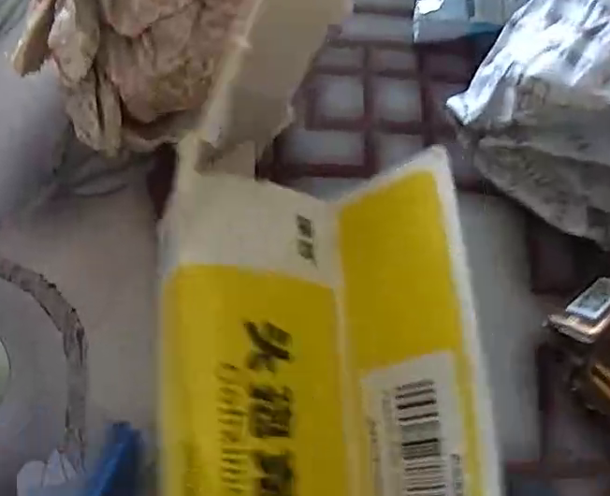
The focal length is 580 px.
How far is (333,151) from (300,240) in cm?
5.7

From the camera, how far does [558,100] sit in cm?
11.1

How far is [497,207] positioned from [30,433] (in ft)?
0.435

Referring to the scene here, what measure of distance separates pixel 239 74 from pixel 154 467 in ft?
0.284

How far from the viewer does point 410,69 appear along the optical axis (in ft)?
0.549

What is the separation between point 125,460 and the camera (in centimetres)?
9.9

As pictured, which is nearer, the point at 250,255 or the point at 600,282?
the point at 250,255

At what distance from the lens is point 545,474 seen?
0.118 meters

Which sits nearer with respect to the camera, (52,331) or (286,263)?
(286,263)

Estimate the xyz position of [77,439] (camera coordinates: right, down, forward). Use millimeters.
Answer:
(-54, 45, 124)

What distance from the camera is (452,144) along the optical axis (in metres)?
0.156

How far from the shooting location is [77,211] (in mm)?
149

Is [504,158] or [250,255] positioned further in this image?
[504,158]

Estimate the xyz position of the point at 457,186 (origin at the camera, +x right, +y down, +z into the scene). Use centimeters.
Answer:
(4.0, -1.7, 15.0)

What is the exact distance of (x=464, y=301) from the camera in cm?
8.7

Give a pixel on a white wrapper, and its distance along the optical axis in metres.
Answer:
[606, 89], 0.102 metres

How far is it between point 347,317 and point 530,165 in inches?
2.65

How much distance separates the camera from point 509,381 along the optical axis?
0.420ft
